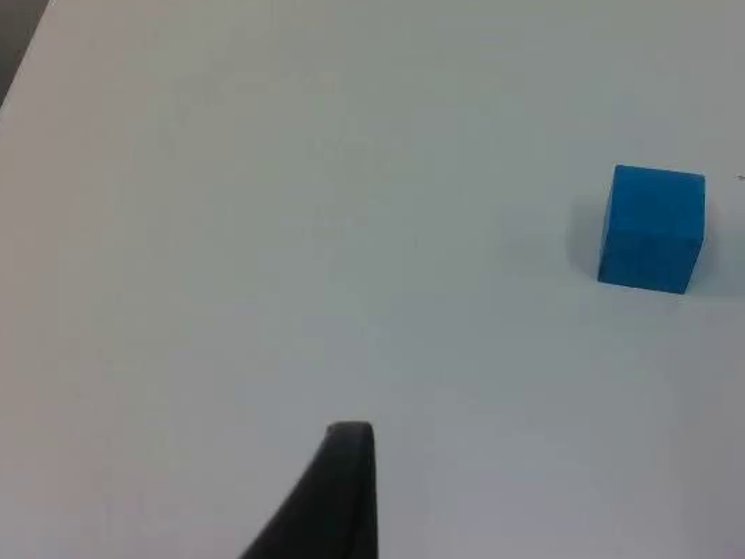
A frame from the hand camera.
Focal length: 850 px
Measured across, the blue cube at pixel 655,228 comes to 2.0 inches.
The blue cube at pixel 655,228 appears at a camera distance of 17.8 inches.
